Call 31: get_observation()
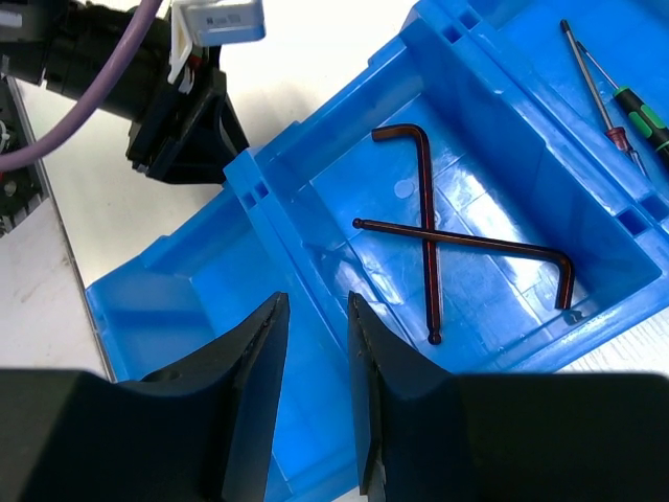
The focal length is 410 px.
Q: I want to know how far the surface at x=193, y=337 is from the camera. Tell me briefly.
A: 0.352m from the camera.
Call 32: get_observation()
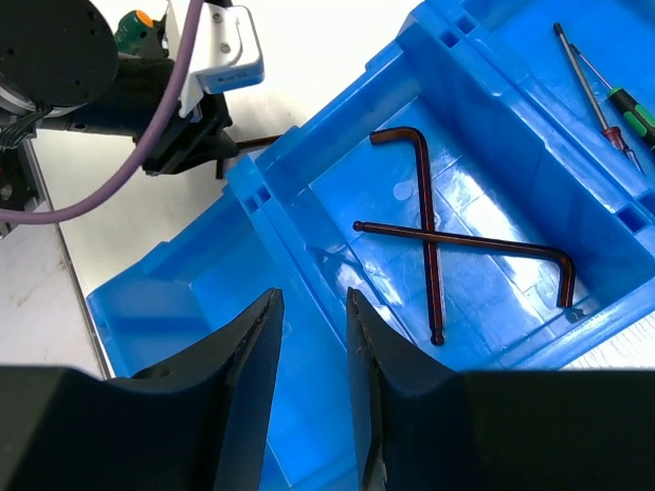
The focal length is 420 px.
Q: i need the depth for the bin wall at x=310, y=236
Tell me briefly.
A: 0.265m.
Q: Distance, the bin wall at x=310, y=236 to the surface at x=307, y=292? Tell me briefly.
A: roughly 0.042m
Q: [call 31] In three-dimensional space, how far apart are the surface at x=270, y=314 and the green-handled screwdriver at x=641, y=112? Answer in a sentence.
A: The distance is about 0.289m.
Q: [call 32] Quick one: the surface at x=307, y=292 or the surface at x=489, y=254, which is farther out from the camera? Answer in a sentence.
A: The surface at x=489, y=254 is farther.
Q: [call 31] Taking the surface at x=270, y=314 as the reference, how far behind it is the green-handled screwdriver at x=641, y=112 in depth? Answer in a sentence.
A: That's about 0.149m.
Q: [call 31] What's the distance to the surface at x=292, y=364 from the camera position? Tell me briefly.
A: Depth: 0.348m.
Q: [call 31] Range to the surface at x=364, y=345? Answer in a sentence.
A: It's roughly 0.098m from the lens.
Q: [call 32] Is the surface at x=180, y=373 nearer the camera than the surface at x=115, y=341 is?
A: yes
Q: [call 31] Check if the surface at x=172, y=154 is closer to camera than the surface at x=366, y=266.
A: yes
